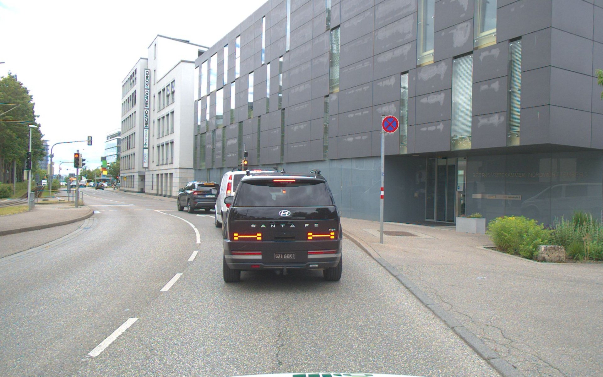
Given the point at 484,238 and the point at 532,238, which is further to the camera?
the point at 484,238

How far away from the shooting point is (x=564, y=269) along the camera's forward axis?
31.1 ft

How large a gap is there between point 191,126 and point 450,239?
46387 mm

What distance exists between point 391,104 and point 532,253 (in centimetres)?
1132

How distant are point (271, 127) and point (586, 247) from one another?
23600mm

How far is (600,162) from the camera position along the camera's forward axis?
16.9 metres

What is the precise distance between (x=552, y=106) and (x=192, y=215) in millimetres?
16899

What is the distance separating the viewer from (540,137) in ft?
49.0

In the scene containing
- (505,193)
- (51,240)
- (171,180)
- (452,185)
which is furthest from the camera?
(171,180)

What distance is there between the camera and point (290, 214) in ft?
24.3

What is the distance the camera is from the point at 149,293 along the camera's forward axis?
723 cm

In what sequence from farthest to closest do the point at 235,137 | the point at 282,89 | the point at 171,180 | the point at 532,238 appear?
1. the point at 171,180
2. the point at 235,137
3. the point at 282,89
4. the point at 532,238

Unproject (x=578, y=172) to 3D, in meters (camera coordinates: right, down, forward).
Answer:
(9.35, -0.42, 17.43)

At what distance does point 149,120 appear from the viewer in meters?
73.1

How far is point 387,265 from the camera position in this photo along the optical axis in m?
9.62

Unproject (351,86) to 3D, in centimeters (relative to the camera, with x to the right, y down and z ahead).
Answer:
(216, -452, 2429)

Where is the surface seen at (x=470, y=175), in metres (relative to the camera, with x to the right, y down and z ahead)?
(6.88, -0.38, 21.19)

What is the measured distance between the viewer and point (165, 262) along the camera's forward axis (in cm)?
1019

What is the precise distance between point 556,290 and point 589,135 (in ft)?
34.0

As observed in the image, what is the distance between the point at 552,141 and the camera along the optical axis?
1466cm

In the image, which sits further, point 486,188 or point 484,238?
point 486,188

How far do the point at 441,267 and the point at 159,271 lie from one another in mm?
5102

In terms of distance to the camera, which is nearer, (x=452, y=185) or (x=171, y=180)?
(x=452, y=185)
